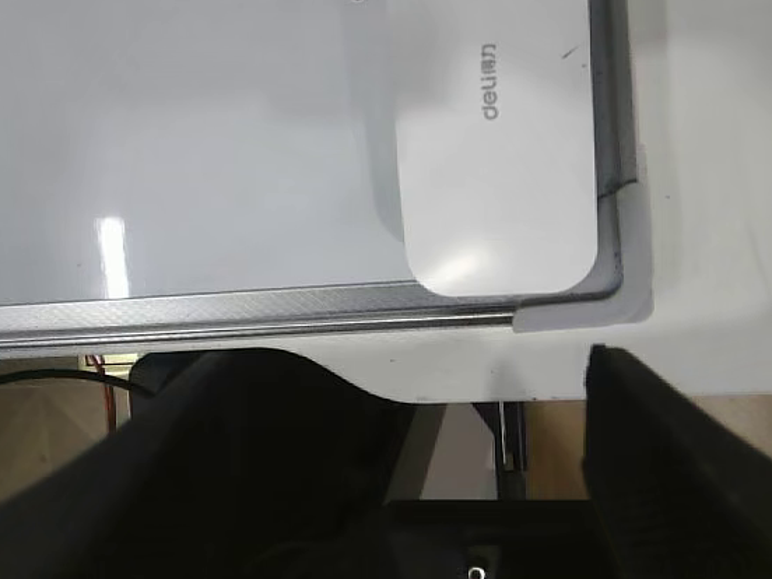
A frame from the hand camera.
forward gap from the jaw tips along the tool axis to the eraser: 10.3cm
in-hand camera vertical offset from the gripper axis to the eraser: 2.3cm up
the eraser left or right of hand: right
